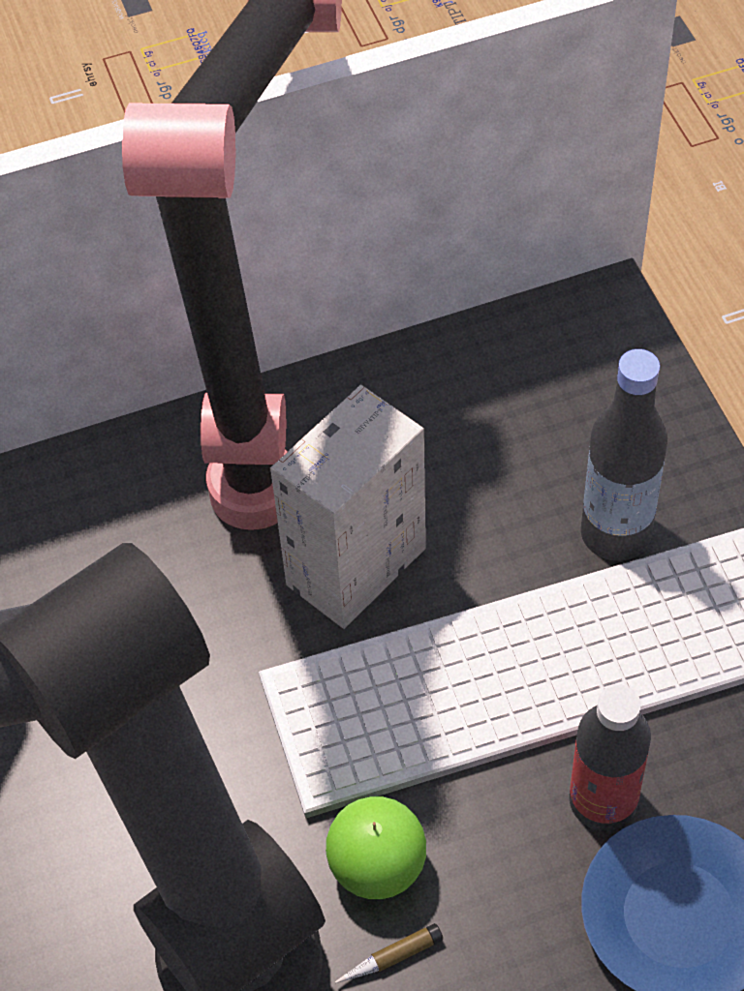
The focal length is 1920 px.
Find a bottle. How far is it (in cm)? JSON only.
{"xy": [625, 464], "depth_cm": 148.8}
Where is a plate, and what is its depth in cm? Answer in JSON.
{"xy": [668, 905], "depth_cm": 143.3}
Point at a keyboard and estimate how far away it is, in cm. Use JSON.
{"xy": [509, 674], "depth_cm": 153.0}
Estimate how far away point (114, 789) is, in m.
1.21
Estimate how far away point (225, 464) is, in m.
1.59
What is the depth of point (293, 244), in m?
1.60
